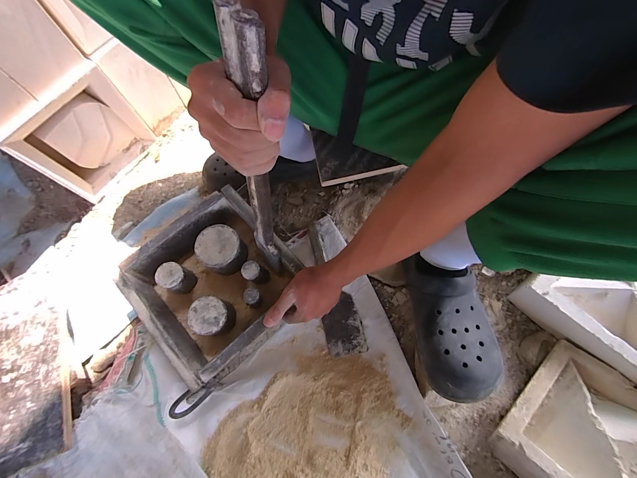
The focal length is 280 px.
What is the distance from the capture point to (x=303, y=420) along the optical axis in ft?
1.55

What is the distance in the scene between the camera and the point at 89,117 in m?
0.53

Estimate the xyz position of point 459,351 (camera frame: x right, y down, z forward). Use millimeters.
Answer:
(189, 152, 373)

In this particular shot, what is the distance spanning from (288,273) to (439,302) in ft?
0.83

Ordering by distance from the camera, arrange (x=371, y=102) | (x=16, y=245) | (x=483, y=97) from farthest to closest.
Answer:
(x=16, y=245), (x=371, y=102), (x=483, y=97)

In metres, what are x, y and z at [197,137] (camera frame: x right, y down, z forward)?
(-0.303, -0.253, 0.694)

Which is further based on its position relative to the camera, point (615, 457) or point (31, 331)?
point (31, 331)

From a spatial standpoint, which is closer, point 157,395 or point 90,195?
point 157,395

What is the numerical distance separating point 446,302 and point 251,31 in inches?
15.41

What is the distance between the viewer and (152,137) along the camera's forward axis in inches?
25.63

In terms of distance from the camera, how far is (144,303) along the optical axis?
43.0 cm

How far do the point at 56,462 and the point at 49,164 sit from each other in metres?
0.51

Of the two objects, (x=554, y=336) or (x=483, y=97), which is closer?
(x=483, y=97)

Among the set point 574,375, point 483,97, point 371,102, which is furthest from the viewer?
point 574,375

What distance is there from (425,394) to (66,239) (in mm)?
755

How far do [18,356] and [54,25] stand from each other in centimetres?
52.4

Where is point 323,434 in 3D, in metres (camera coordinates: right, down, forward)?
(0.008, 0.326, 0.464)

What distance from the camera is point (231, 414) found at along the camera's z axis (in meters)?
0.48

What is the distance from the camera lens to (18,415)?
16.57 inches

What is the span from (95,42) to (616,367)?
1002 millimetres

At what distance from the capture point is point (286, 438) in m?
0.47

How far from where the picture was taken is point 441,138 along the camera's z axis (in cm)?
21.6

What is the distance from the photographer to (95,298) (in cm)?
53.9
